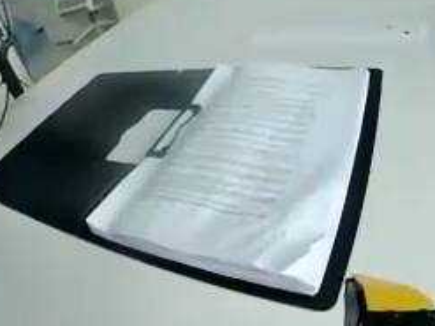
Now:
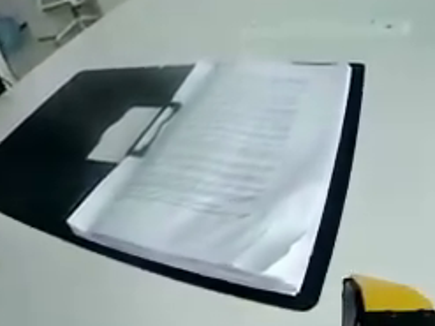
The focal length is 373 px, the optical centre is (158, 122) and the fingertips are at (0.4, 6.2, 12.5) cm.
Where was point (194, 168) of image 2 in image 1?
[214, 169]
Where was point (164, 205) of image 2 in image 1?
[184, 205]
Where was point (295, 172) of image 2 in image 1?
[314, 173]
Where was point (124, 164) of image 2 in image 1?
[143, 165]
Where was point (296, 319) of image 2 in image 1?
[314, 319]
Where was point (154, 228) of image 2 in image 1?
[173, 228]
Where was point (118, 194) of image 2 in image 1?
[138, 195]
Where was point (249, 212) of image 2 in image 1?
[268, 213]
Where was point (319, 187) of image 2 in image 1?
[338, 189]
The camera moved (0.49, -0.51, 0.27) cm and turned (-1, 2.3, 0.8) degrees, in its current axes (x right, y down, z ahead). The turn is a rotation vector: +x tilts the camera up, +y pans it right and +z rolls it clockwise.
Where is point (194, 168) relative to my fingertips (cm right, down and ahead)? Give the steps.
In image 1: (214, 169)
Lens distortion: small
Without the rotation = (214, 169) rotated by (1, -2.3, -0.8) degrees = (199, 161)
Disparity in y = 161 - 168 = -7 px, too small to triangulate
Depth by eye ≈ 34.7 cm
Right of the camera = (x - centre x) × depth / focal length = (194 - 158) × 34.7 / 373 = 3.3 cm
Down from the camera = (y - centre y) × depth / focal length = (168 - 122) × 34.7 / 373 = 4.3 cm
From the fingertips = (right, down, depth) - fingertips = (3.3, 4.3, 34.7) - (0.4, 6.2, 12.5) = (2.9, -1.9, 22.2) cm
If I closed now, would that point be between the fingertips? no
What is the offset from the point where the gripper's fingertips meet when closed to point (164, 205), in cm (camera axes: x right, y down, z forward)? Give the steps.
In image 1: (184, 205)
Lens distortion: small
Without the rotation = (184, 205) rotated by (1, -2.3, -0.8) degrees = (170, 198)
Disparity in y = 198 - 205 = -7 px, too small to triangulate
Depth by eye ≈ 31.8 cm
Right of the camera = (x - centre x) × depth / focal length = (164 - 158) × 31.8 / 373 = 0.5 cm
Down from the camera = (y - centre y) × depth / focal length = (205 - 122) × 31.8 / 373 = 7.1 cm
From the fingertips = (right, down, depth) - fingertips = (0.5, 7.1, 31.8) - (0.4, 6.2, 12.5) = (0.1, 0.9, 19.3) cm
If I closed now, would that point be between the fingertips? no
